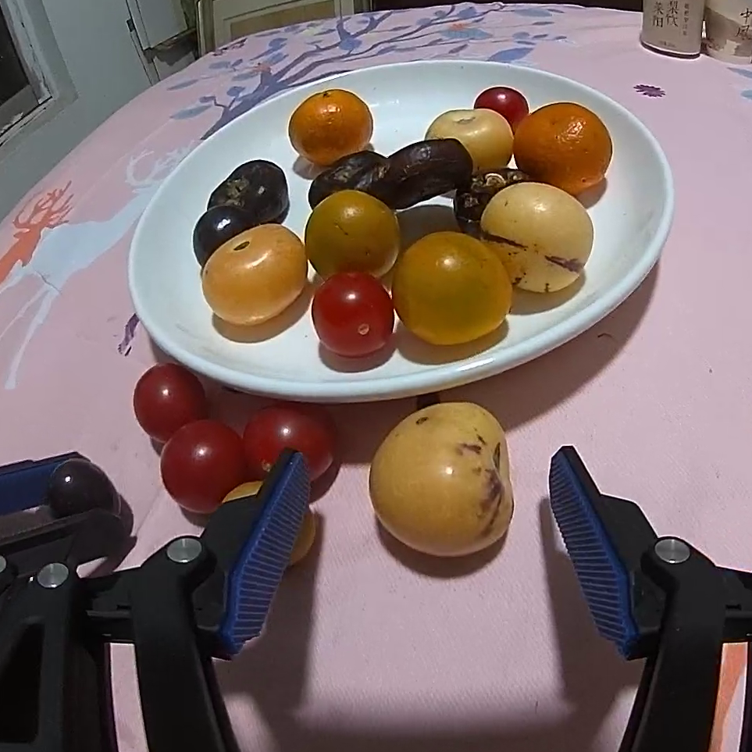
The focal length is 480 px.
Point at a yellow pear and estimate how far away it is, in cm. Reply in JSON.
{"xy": [442, 479], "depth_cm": 10.9}
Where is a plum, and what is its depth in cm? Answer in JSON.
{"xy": [76, 487], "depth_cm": 12.1}
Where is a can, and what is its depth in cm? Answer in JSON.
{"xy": [671, 12], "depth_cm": 34.8}
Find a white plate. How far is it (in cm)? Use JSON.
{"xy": [650, 208], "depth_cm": 17.5}
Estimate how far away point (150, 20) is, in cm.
112.1
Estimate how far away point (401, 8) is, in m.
1.143
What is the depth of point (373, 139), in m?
0.277
